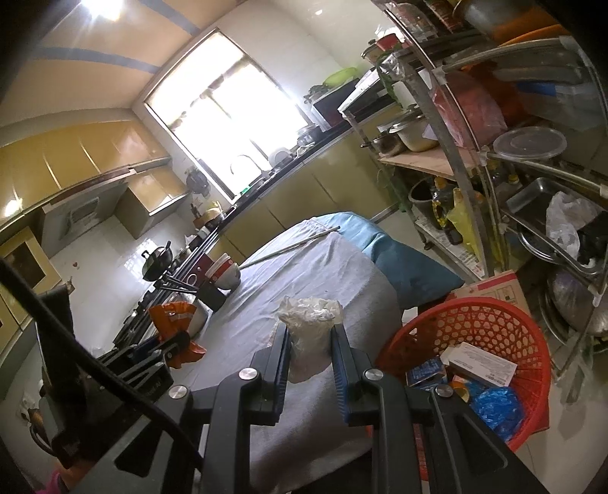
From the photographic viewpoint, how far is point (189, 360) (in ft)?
0.682

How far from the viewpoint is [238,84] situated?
5.545 feet

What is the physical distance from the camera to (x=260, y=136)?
2003mm

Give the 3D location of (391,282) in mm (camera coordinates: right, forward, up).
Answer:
(133, 357, -24)

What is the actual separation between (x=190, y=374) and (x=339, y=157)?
5.171 ft

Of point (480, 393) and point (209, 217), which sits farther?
point (209, 217)

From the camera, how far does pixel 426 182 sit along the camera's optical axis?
0.939 meters

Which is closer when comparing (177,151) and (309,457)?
(309,457)

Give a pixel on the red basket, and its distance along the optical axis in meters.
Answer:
(474, 315), 0.268 meters

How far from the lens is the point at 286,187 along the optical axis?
165.5 centimetres

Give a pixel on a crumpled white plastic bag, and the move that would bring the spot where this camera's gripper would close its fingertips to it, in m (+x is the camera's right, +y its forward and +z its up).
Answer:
[309, 322], offset (0.000, -0.012, 0.009)

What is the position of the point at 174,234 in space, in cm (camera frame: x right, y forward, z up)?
(-137.0, 210.6, 34.7)

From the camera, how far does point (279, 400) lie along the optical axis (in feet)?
0.238

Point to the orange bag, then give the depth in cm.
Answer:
[175, 315], 20.9 cm

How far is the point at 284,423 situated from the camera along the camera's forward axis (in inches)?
10.08

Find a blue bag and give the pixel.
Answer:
(493, 406)

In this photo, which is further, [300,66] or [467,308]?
[300,66]

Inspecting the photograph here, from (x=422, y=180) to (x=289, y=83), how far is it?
164.7cm

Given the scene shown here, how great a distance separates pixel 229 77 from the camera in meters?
1.634

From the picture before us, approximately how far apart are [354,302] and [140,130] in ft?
8.823

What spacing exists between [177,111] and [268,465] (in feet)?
9.140
